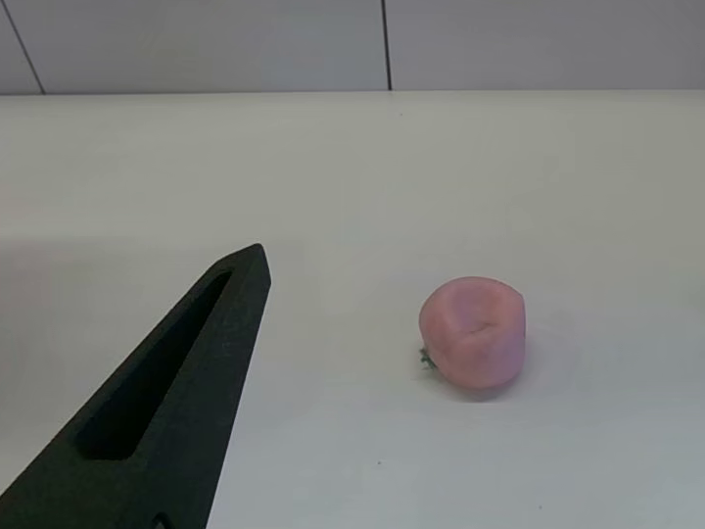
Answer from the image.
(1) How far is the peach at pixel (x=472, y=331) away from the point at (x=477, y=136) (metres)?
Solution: They're about 0.325 m apart.
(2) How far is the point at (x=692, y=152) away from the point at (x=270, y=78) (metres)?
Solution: They're about 0.462 m apart.
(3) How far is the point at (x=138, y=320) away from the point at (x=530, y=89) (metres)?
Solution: They're about 0.475 m apart.
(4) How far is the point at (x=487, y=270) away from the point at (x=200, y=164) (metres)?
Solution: They're about 0.318 m apart.
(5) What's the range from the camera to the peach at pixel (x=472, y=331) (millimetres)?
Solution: Depth: 337 mm.
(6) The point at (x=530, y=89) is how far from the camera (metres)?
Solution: 0.689 m or so.
